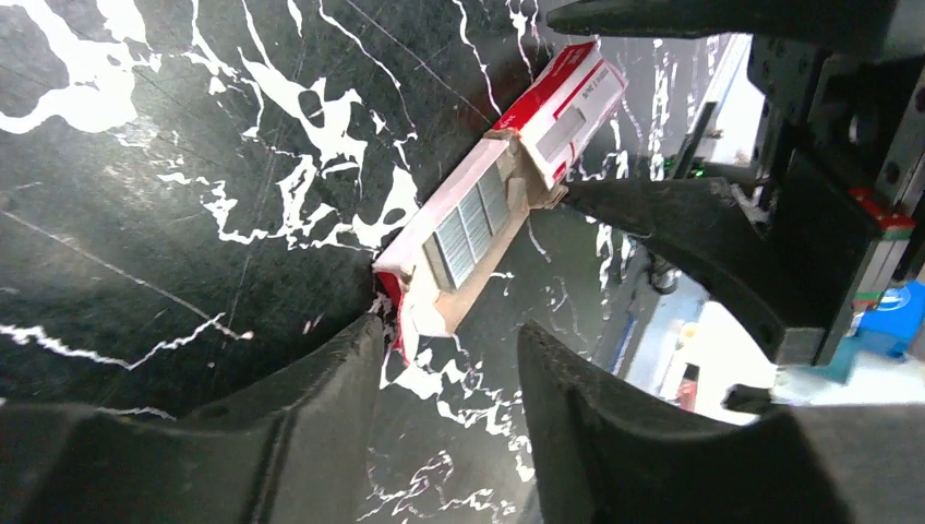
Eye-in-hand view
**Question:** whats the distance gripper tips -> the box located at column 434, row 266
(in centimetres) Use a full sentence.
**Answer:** The box located at column 434, row 266 is located 2.3 cm from the end effector's fingertips.

